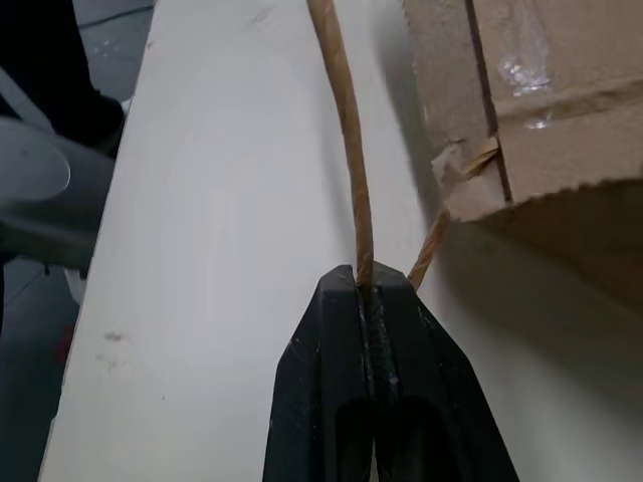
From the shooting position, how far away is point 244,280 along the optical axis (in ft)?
0.371

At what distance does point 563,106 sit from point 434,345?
5.2 cm

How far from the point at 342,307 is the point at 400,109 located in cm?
9.6

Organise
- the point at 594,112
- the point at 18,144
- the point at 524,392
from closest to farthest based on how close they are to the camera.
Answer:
the point at 594,112 < the point at 524,392 < the point at 18,144

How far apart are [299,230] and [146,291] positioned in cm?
4.8

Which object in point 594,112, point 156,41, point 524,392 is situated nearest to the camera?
point 594,112

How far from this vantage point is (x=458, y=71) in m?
0.092

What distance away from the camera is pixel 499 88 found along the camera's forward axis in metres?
0.081

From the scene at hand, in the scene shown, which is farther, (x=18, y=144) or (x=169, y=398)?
(x=18, y=144)

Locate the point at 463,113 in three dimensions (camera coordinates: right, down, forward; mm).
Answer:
(33, -28, 88)

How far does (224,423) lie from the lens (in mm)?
95

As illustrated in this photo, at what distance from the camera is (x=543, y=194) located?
0.239ft

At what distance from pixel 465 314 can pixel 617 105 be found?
5.8cm

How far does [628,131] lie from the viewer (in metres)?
0.070

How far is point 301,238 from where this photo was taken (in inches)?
4.69

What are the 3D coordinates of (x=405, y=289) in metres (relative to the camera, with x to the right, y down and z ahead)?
(0.017, 0.010, 0.077)

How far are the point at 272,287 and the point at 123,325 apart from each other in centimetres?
4.2

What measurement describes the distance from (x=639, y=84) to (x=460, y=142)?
32 millimetres

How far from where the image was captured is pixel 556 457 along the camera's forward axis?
0.296 feet

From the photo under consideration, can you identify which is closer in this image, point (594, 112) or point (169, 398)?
point (594, 112)

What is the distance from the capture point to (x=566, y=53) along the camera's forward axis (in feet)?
0.259

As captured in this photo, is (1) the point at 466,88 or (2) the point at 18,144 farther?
(2) the point at 18,144

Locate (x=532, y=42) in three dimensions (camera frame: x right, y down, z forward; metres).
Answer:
(0.046, -0.041, 0.083)
